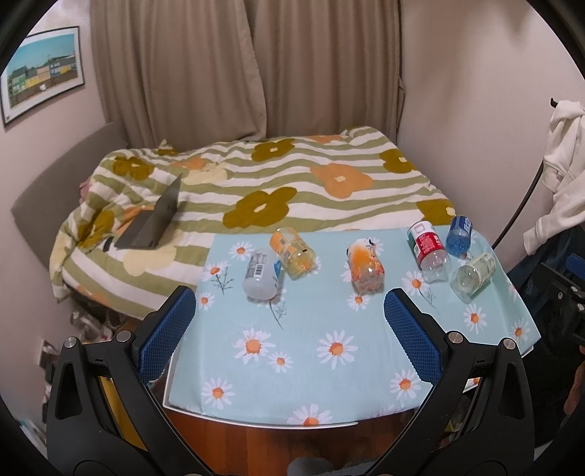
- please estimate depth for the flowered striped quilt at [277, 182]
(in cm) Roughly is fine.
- about 99cm
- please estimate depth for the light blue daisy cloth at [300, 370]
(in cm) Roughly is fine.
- about 29cm
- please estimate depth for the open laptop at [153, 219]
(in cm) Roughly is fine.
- about 68cm
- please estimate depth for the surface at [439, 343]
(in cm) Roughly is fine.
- about 6cm
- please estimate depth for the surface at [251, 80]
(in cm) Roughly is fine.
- about 115cm
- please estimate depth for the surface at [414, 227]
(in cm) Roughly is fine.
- about 44cm
